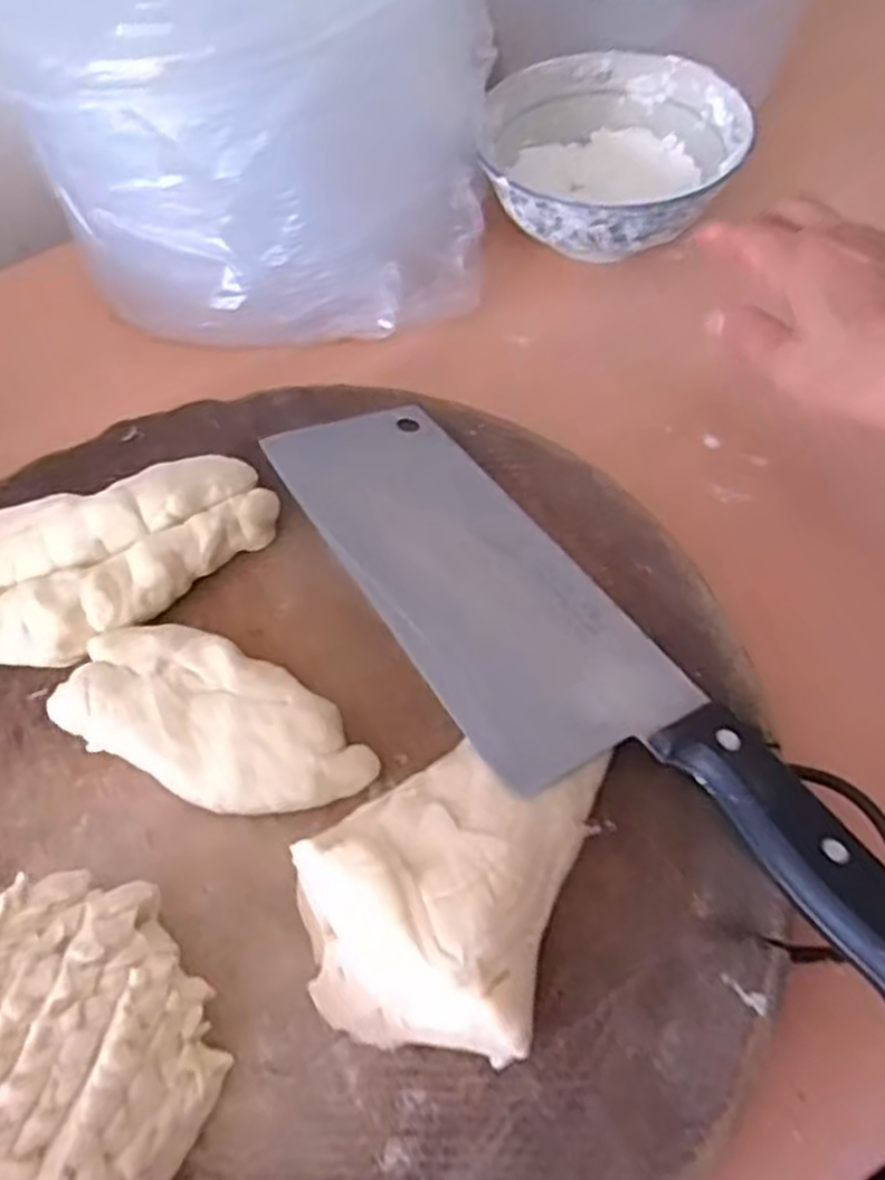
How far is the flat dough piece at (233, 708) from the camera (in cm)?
29.5
